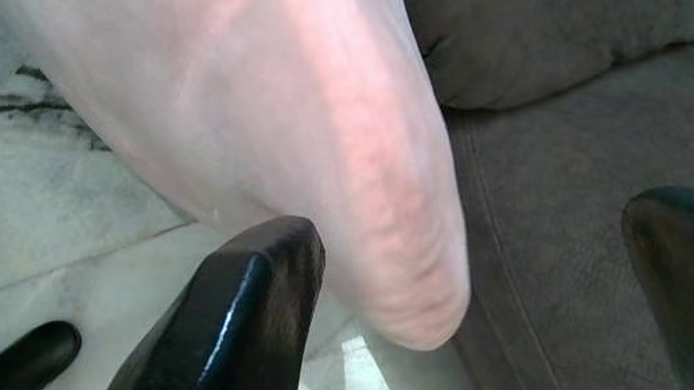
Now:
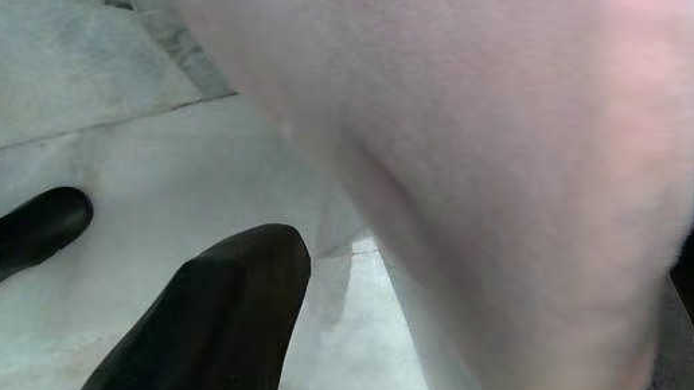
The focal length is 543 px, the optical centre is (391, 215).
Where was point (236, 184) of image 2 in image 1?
hidden
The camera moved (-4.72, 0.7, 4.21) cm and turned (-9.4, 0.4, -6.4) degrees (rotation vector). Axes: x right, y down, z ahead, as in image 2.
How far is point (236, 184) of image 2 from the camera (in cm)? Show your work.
In image 1: hidden, so can't triangulate
Depth ≈ 70.7 cm
